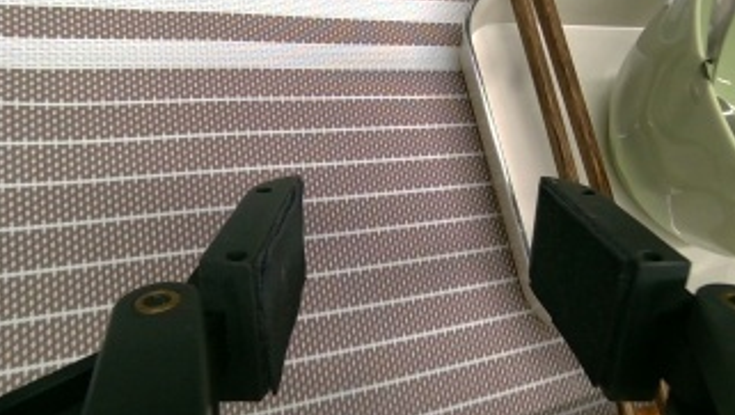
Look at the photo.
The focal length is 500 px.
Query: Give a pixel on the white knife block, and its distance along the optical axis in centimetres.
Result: Not in frame.
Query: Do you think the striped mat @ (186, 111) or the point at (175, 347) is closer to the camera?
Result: The point at (175, 347).
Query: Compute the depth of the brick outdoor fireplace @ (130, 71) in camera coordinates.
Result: Brick outdoor fireplace not found.
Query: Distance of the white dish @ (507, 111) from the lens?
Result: ~20.3 cm.
